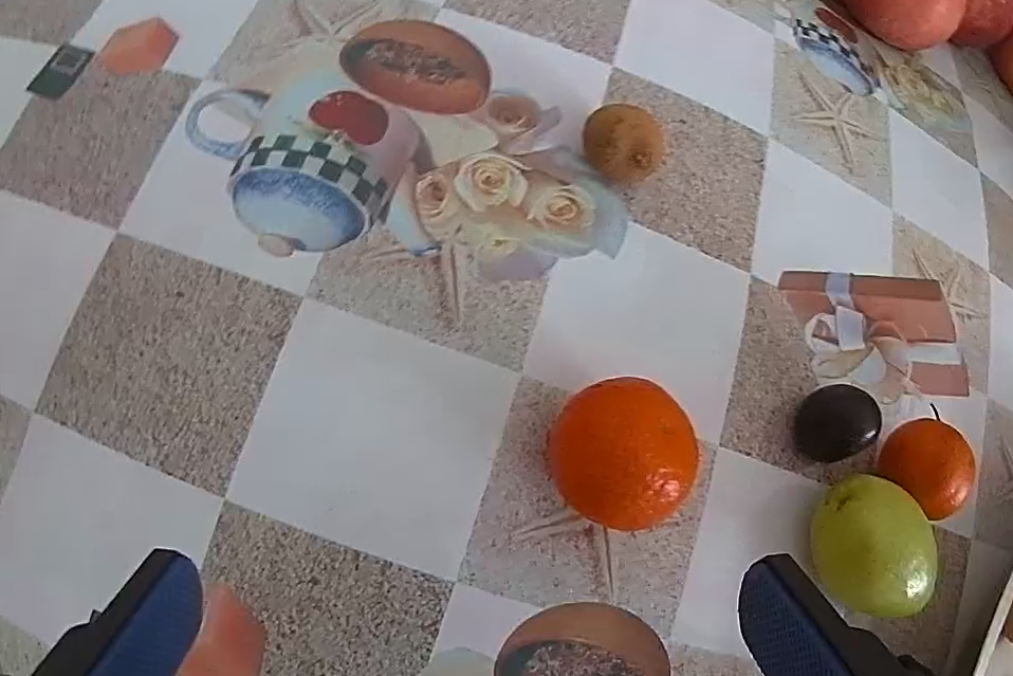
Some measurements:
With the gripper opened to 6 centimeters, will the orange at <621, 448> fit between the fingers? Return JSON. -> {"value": true}
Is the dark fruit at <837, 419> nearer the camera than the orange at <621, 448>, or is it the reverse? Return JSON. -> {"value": "orange"}
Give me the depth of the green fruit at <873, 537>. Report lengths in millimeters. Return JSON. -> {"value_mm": 155}
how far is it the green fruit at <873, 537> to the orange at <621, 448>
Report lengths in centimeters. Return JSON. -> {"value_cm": 8.5}
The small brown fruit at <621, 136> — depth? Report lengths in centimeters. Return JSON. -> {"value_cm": 18.7}
